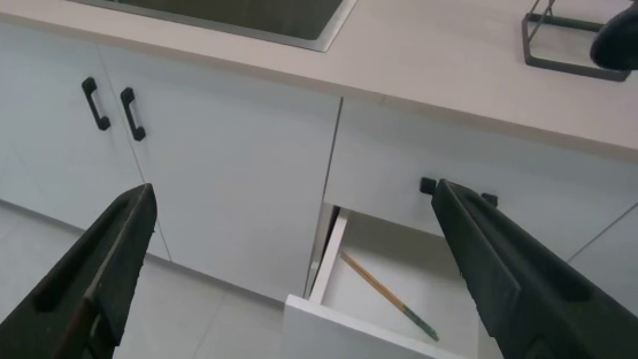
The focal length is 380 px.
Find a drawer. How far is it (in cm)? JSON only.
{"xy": [565, 190], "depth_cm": 46.0}
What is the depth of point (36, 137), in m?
0.808
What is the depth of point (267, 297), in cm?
105.2
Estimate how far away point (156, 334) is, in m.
0.994
